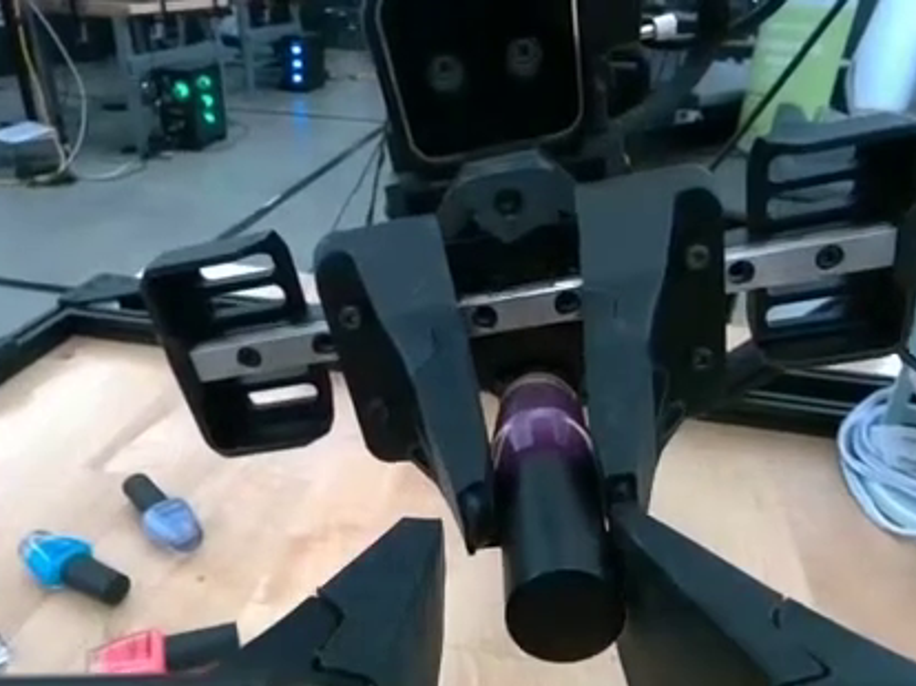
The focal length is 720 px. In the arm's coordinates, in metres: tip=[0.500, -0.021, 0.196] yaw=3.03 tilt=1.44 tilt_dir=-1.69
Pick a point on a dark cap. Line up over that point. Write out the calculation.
Dark cap: at (554, 565)
Going straight down, the gripper lands at: (521, 530)
Error right in the picture ~ 0.002 m
Error up in the picture ~ -0.018 m
Picture right, in the arm's axes = (cos(yaw), sin(yaw)) = (cos(3.03), sin(3.03)) = (-0.994, 0.111)
Picture up, in the arm's axes = (-sin(yaw), cos(yaw)) = (-0.111, -0.994)
Move = error right * picture right + error up * picture up = 0.002 * (-0.994, 0.111) + (-0.018) * (-0.111, -0.994) = (0.000, 0.018) m
Target = tip + move = (0.500, -0.021) + (0.000, 0.018) = (0.500, -0.003) m
Distance to move = sqrt(0.000**2 + 0.018**2) = 0.018 m
Lined up before moving (within 0.02 m)? 0.018 < 0.02, so yes
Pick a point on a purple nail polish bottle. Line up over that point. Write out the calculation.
Purple nail polish bottle: at (532, 425)
Going straight down, the gripper lands at: (521, 530)
Error right in the picture ~ 0.003 m
Error up in the picture ~ 0.019 m
Picture right, in the arm's axes = (cos(yaw), sin(yaw)) = (cos(3.03), sin(3.03)) = (-0.994, 0.111)
Picture up, in the arm's axes = (-sin(yaw), cos(yaw)) = (-0.111, -0.994)
Move = error right * picture right + error up * picture up = 0.003 * (-0.994, 0.111) + 0.019 * (-0.111, -0.994) = (-0.005, -0.019) m
Target = tip + move = (0.500, -0.021) + (-0.005, -0.019) = (0.495, -0.040) m
Distance to move = sqrt((-0.005)**2 + (-0.019)**2) = 0.01965 m
Lined up before moving (within 0.02 m)? 0.01965 < 0.02, so yes
